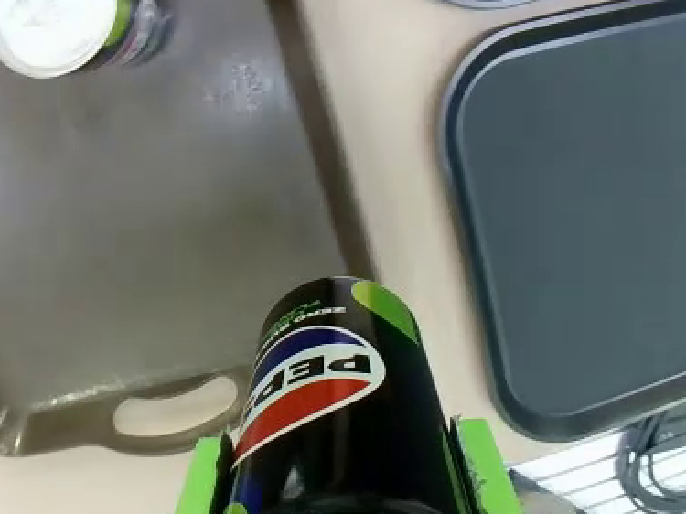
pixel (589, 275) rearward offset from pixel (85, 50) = 0.184 meters
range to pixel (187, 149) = 0.346 meters
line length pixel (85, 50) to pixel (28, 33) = 0.023 meters
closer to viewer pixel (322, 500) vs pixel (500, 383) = Pixel (322, 500)
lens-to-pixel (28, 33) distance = 0.216 meters
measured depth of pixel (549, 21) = 0.354 meters
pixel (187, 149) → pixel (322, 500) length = 0.271 meters
